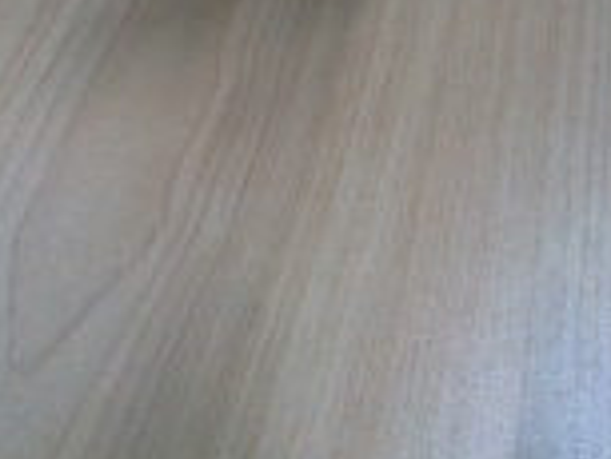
- Which is closer: the surface at <73, 357>, the surface at <505, 141>?
- the surface at <73, 357>
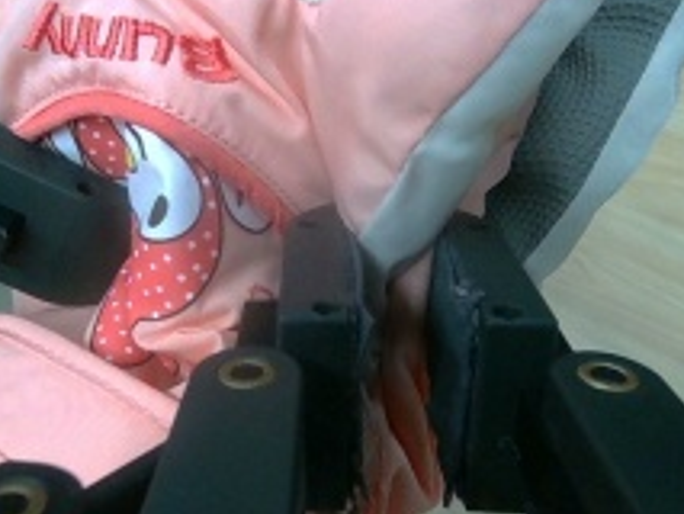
- Which is closer: the surface at <223, 303>, the surface at <547, 374>?
- the surface at <547, 374>
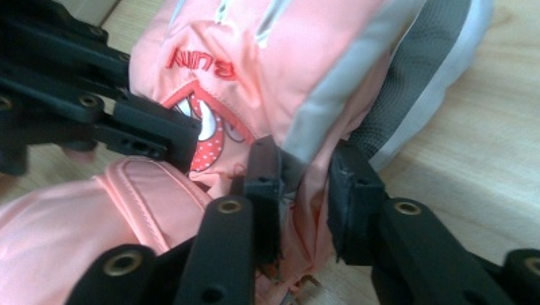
- Which is closer: the surface at <429, 204>, the surface at <154, 227>?
- the surface at <154, 227>
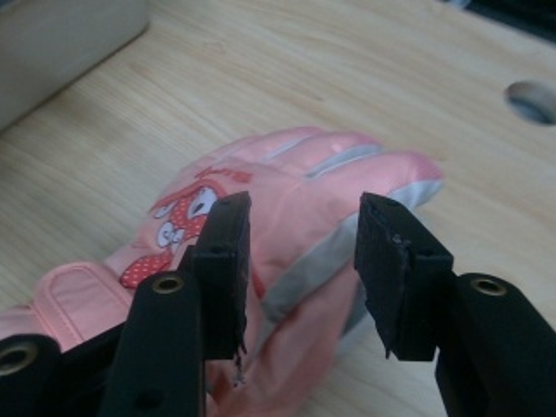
- Which is closer: the surface at <132, 77>, the surface at <266, 155>?
- the surface at <266, 155>
